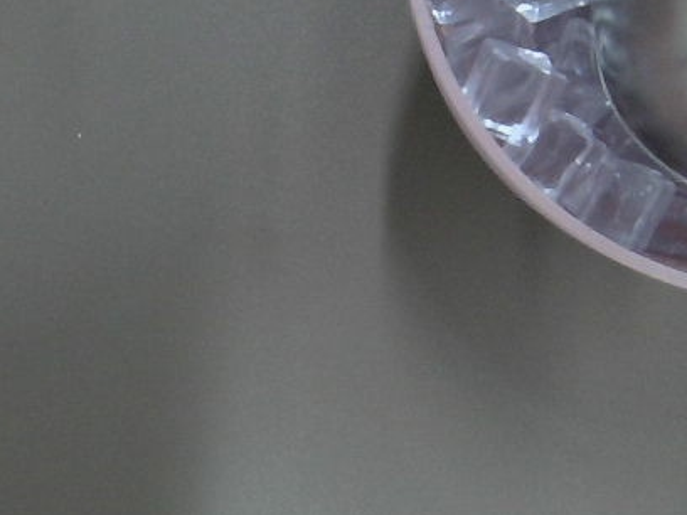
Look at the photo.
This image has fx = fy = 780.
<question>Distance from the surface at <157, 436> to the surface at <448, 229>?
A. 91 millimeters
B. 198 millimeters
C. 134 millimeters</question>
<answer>C.</answer>
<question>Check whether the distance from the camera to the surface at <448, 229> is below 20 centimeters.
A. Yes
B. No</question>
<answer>B.</answer>
